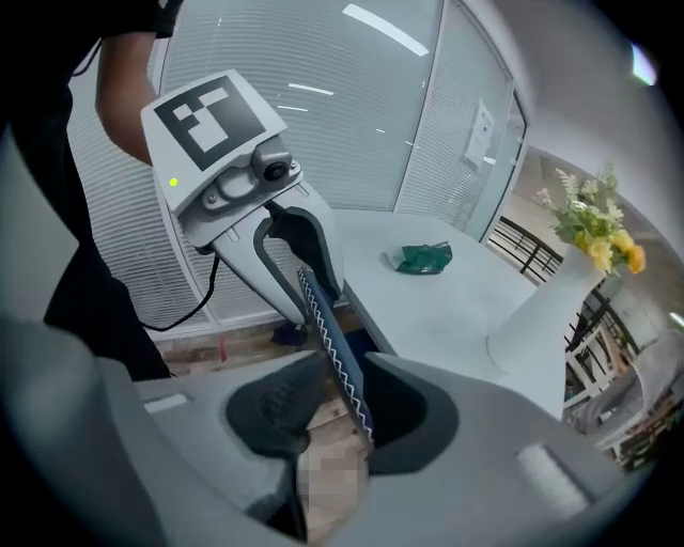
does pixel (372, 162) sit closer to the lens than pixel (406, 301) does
Nope.
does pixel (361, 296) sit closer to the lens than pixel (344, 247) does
Yep.
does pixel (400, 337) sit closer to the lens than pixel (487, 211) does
Yep.
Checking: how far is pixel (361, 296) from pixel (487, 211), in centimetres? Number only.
231.6
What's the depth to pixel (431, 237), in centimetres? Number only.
67.0
